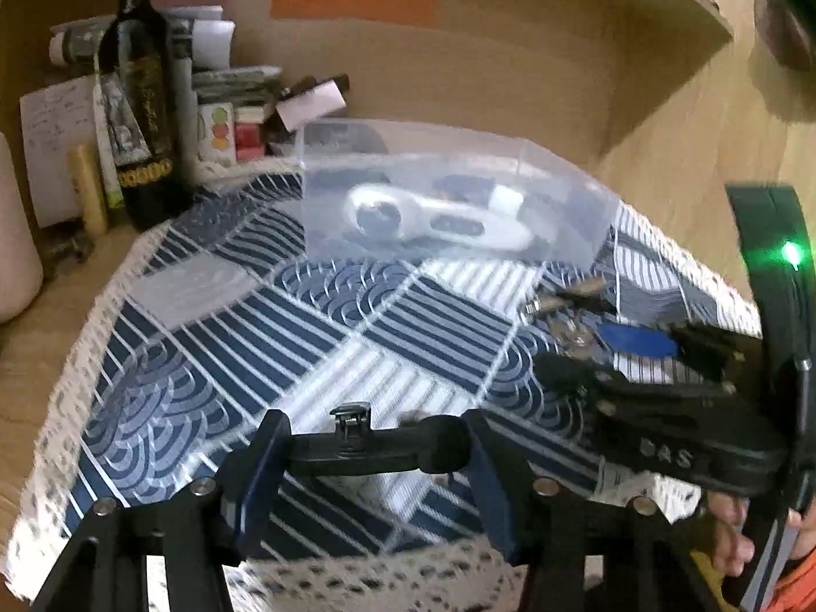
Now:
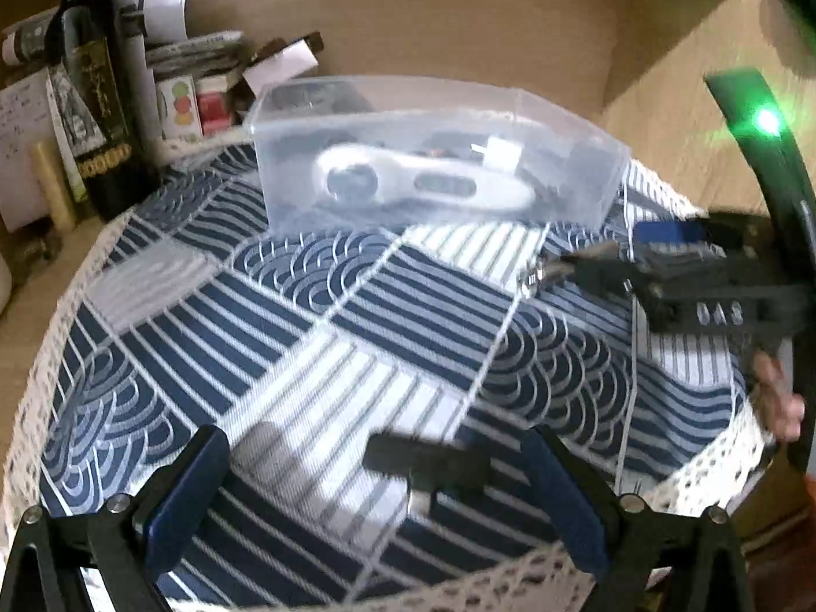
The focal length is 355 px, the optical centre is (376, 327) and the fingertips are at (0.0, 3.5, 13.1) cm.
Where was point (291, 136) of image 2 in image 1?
[322, 171]
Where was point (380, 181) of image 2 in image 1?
[402, 219]
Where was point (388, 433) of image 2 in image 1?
[413, 423]
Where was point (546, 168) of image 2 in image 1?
[544, 212]
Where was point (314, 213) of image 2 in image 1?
[342, 242]
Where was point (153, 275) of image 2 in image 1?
[196, 283]
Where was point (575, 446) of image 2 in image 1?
[564, 441]
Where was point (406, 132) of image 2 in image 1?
[423, 174]
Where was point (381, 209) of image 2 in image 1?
[401, 243]
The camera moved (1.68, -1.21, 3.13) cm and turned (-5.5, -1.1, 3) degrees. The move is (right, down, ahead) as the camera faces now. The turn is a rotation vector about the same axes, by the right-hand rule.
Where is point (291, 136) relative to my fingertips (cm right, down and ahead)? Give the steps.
In image 1: (322, 171)
Lens distortion: too large to triangulate
Estimated depth ~ 15.4 cm
Right of the camera ~ -4.2 cm
Down from the camera ~ -9.5 cm
From the fingertips = (right, down, depth) - fingertips = (-4.2, -9.5, 15.4) - (0.0, 3.5, 13.1) = (-4.2, -13.0, 2.3) cm
If I closed now, would that point be between the fingertips? no
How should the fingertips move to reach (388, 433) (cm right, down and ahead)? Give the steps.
In image 1: (413, 423)
Lens distortion: small
Without the rotation = (413, 423) rotated by (5.5, 1.1, -3) degrees = (423, 385)
Disparity in y = 385 - 433 = -48 px
Pixels from centre = 385 - 327 = 58 px
Depth = (focal length * move down - pixels from centre * move ahead) / disparity = (355 * (-1.21) - 58 * 3.13) / (-48) = (-429.55 - 181.54) / (-48) = -611.09 / (-48) = 12.7 cm
Right of the camera = (x - centre x) * depth / focal length = (388 - 376) * 12.7 / 355 = 0.4 cm
Down from the camera = (y - centre y) * depth / focal length = (433 - 327) * 12.7 / 355 = 3.8 cm
From the fingertips = (right, down, depth) - fingertips = (0.4, 3.8, 12.7) - (0.0, 3.5, 13.1) = (0.4, 0.3, -0.4) cm
If I closed now, would that point be between the fingertips? yes
